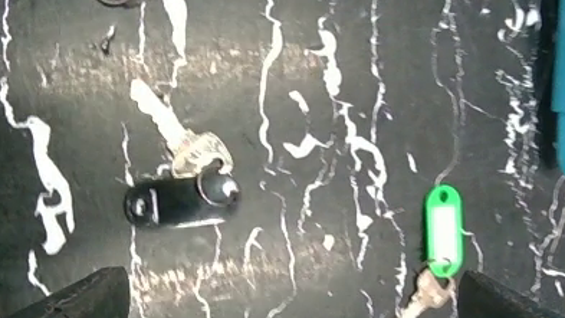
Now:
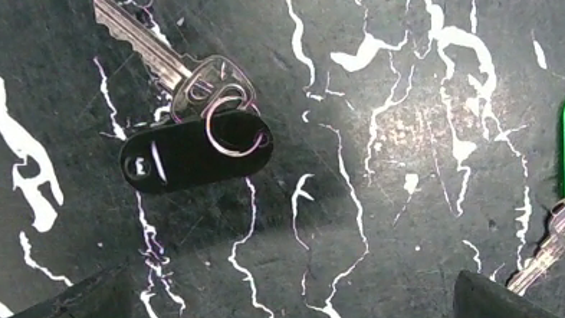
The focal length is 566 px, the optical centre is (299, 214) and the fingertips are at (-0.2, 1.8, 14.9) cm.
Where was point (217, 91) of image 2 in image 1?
[207, 158]
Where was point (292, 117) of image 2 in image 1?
[253, 184]
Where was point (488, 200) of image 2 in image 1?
[378, 260]
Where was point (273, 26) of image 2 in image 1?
[248, 120]
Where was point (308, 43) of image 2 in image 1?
[270, 134]
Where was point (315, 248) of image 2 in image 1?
[258, 286]
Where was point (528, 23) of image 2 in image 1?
[405, 141]
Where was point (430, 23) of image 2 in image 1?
[347, 133]
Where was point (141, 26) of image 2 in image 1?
[162, 104]
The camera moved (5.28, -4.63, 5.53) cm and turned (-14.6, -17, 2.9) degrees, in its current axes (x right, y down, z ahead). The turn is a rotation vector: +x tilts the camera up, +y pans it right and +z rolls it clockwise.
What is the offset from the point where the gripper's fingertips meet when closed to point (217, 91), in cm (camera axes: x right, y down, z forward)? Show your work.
In image 1: (207, 158)
Lens distortion: small
With the camera's turn undone = (207, 158) rotated by (14.6, 17, -2.9) degrees = (370, 6)
Shift in x = 370 - 217 = 153 px
Pixels from centre = 370 - 299 = 71 px
Depth = (focal length · move right - pixels from centre · move ahead) / shift = (566 · 5.28 - 71 · 5.53) / 153 = (2988.48 - 392.63) / 153 = 2595.85 / 153 = 17.0 cm
Right of the camera = (x - centre x) · depth / focal length = (217 - 299) · 17.0 / 566 = -2.5 cm
Down from the camera = (y - centre y) · depth / focal length = (91 - 214) · 17.0 / 566 = -3.7 cm
From the fingertips = (right, down, depth) - fingertips = (-2.5, -3.7, 17.0) - (-0.2, 1.8, 14.9) = (-2.3, -5.5, 2.1) cm
Is that point where the fingertips would close? no
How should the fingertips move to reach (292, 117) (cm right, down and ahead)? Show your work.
In image 1: (253, 184)
Lens distortion: small
With the camera's turn undone = (253, 184) rotated by (14.6, 17, -2.9) degrees = (420, 29)
Shift in x = 420 - 292 = 128 px
Pixels from centre = 420 - 299 = 121 px
Depth = (focal length · move right - pixels from centre · move ahead) / shift = (566 · 5.28 - 121 · 5.53) / 128 = (2988.48 - 669.13) / 128 = 2319.35 / 128 = 18.1 cm
Right of the camera = (x - centre x) · depth / focal length = (292 - 299) · 18.1 / 566 = -0.2 cm
Down from the camera = (y - centre y) · depth / focal length = (117 - 214) · 18.1 / 566 = -3.1 cm
From the fingertips = (right, down, depth) - fingertips = (-0.2, -3.1, 18.1) - (-0.2, 1.8, 14.9) = (0.0, -4.9, 3.2) cm
Is that point where the fingertips would close? no
